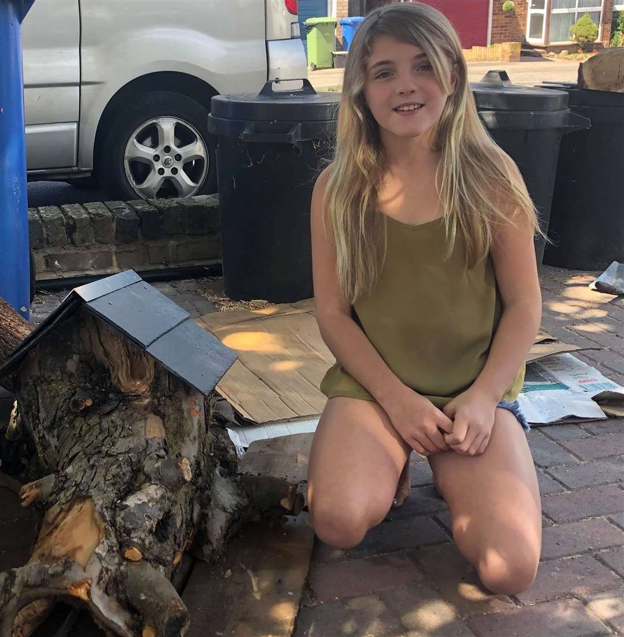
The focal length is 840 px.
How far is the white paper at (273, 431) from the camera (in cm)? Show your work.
Edges: (230, 437), (317, 425)
Actual size ≈ 34.4 cm
Size in pixels = √((317 - 230)² + (437 - 425)²) = 88 px
Distance = focal length × actual size / size in pixels = 840 × 34.4 / 88 = 328.4 cm
